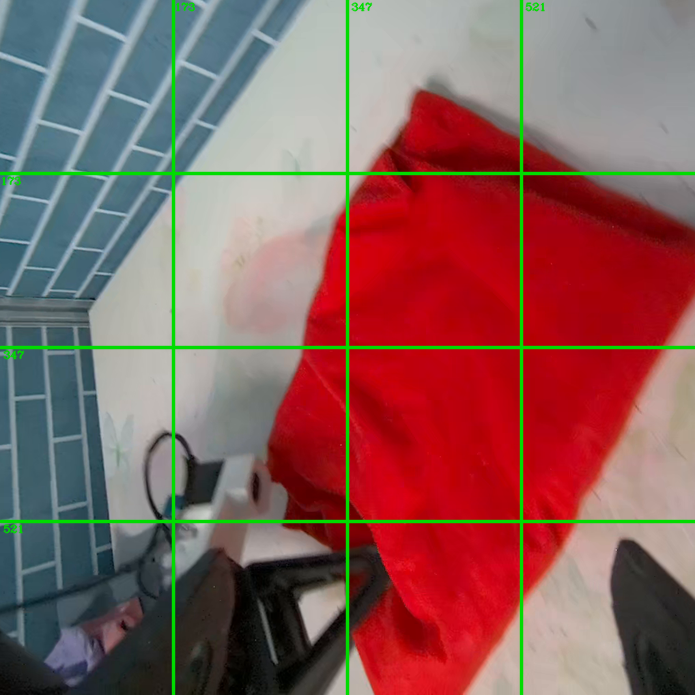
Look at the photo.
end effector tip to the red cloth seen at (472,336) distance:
169 mm
